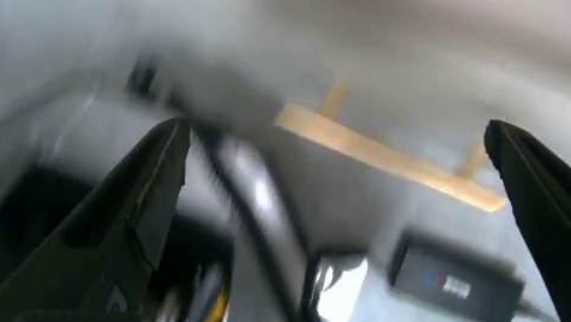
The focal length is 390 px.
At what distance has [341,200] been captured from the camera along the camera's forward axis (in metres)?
0.733

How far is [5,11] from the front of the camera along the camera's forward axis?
30.62 inches

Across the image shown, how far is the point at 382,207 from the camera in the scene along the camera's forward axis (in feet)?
2.373

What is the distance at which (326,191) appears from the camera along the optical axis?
2.410 feet

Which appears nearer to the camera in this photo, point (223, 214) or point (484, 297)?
point (223, 214)

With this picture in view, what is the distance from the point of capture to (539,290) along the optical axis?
0.704m

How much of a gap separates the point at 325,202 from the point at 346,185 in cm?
5.0

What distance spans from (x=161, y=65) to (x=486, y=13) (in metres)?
0.590

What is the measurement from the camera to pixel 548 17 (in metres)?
0.281

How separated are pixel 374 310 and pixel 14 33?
87.9cm

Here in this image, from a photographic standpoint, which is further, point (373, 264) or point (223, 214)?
point (373, 264)

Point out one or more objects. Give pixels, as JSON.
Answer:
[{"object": "slim brass bar handle", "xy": [391, 159]}]

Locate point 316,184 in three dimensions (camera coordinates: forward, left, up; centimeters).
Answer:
(73.5, -5.8, -4.3)

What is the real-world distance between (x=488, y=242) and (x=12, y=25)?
99.9 cm

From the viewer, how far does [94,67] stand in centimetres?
75.2

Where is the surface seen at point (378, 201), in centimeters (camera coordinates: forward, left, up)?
(72.3, -17.3, -7.4)

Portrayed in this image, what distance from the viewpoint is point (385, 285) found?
740mm
